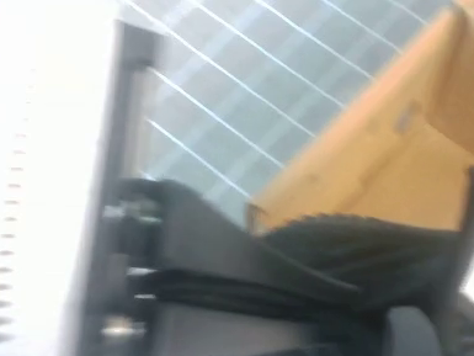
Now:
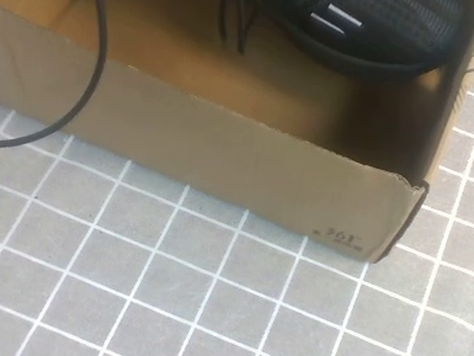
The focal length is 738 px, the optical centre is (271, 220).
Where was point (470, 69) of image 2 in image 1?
out of view
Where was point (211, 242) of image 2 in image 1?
out of view
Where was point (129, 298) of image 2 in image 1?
out of view
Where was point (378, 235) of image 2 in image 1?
out of view
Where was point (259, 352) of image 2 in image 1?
out of view
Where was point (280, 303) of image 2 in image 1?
out of view
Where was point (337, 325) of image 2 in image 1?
out of view
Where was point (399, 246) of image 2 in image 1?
out of view
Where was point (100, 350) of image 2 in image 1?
out of view
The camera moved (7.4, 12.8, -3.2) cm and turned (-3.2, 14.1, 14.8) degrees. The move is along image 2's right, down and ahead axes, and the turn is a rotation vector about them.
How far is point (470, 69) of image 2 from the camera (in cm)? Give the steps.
In image 1: out of view, so can't triangulate
Depth by eye ≈ 46.1 cm
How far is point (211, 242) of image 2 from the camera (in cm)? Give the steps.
In image 1: out of view, so can't triangulate
Depth by eye ≈ 53.4 cm
